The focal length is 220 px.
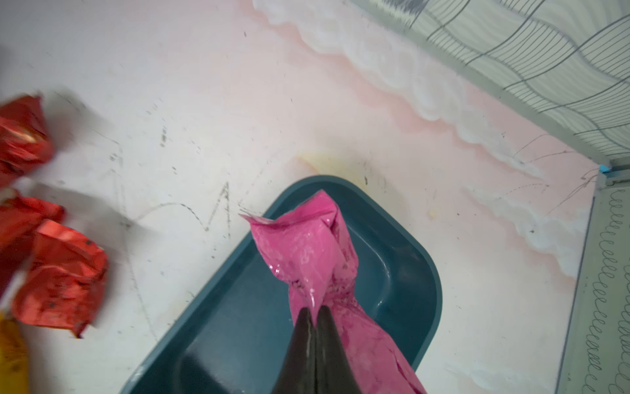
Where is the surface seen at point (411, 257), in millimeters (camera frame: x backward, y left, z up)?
(-216, -98, -58)

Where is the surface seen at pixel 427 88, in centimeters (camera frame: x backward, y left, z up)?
(-31.0, -16.3, 13.7)

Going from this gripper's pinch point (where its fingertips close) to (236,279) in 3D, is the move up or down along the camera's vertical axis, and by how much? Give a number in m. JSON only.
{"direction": "down", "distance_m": 0.032}

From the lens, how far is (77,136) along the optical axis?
0.222 metres

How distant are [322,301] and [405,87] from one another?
1.003 feet

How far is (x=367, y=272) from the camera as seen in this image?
9.93 inches

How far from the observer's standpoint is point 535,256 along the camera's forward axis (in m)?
0.300

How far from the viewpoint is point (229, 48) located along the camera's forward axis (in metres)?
0.265

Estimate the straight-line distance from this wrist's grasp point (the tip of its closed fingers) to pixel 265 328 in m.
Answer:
0.159

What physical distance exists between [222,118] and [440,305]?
281 mm

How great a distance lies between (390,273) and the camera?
254 millimetres

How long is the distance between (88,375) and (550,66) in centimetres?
61.8

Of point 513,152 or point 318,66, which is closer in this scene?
point 318,66

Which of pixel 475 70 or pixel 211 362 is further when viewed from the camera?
pixel 475 70

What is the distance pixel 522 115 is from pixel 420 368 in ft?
1.217

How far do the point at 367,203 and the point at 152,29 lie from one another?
30.2cm

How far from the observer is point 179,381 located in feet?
0.675

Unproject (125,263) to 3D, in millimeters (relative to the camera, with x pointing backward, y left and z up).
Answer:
(-213, 180, -63)

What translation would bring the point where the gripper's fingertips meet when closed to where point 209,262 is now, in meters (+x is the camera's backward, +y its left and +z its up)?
(-0.131, 0.105, -0.015)

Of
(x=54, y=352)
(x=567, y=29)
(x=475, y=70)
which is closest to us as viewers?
(x=54, y=352)

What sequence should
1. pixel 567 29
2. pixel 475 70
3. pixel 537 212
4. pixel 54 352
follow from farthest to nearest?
pixel 475 70 > pixel 537 212 > pixel 567 29 > pixel 54 352

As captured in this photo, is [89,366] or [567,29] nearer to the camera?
[89,366]

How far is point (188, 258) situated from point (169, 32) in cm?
24.0

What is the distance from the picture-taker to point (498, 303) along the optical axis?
11.00 inches

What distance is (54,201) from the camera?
8.26 inches

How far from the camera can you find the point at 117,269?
21.1cm

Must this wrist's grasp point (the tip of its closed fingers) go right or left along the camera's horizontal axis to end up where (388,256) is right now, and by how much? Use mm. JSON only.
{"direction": "right", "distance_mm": 86}
